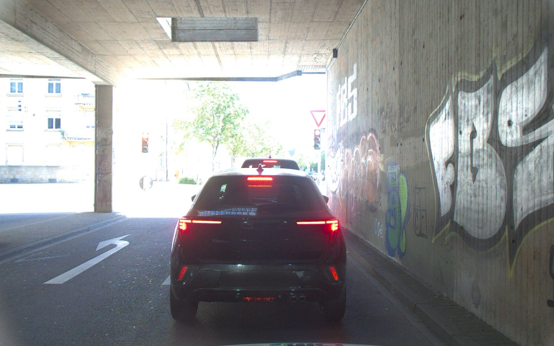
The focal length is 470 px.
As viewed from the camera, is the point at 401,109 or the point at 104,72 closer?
the point at 401,109

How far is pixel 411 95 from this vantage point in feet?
22.7

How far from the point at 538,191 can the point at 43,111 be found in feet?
166

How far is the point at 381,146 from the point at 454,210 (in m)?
3.34

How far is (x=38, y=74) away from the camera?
54.8 feet

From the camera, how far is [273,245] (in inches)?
168

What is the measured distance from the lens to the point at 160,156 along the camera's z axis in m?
58.2

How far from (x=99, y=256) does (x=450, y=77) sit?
6.29 m

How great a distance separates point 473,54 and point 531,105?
1.26 m

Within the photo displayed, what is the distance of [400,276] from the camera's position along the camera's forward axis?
21.7 ft

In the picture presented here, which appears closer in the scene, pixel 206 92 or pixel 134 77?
pixel 134 77

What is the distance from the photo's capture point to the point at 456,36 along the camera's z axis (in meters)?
5.39

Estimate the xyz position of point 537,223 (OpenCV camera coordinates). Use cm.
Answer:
(209, 41, 379)

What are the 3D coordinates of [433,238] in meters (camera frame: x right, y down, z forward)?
(1.96, 0.84, 6.00)

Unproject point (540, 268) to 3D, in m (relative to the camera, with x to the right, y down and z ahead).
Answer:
(2.08, 0.75, 3.74)

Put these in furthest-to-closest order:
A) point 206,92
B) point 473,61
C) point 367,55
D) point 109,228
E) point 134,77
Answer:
point 206,92 → point 134,77 → point 109,228 → point 367,55 → point 473,61

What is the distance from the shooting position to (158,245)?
31.0 feet

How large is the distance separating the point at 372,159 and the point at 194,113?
52862 millimetres

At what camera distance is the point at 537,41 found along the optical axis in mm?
3825

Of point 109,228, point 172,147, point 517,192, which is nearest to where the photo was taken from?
point 517,192

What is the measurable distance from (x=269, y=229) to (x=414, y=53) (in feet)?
12.6

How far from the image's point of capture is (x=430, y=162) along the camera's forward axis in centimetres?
626

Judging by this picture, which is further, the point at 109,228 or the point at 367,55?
the point at 109,228
